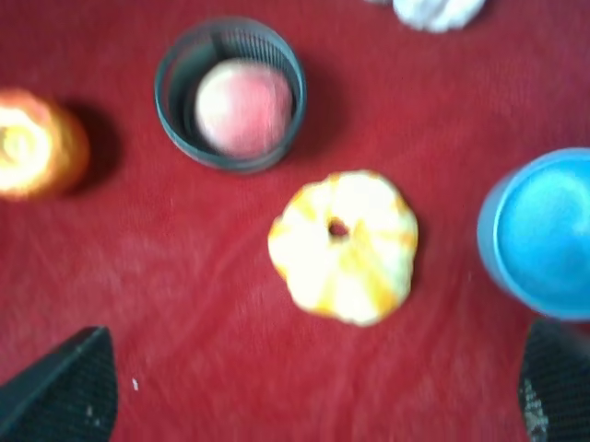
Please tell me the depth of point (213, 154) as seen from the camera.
Roughly 36.7 centimetres from the viewpoint.
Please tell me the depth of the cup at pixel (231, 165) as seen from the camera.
Roughly 35.1 centimetres from the viewpoint.
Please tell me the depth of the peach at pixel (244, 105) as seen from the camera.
Roughly 35.4 centimetres from the viewpoint.
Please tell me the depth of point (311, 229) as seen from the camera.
Roughly 40.6 centimetres from the viewpoint.
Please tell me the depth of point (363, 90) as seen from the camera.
Roughly 43.3 centimetres from the viewpoint.
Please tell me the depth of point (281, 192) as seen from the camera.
Roughly 43.0 centimetres from the viewpoint.
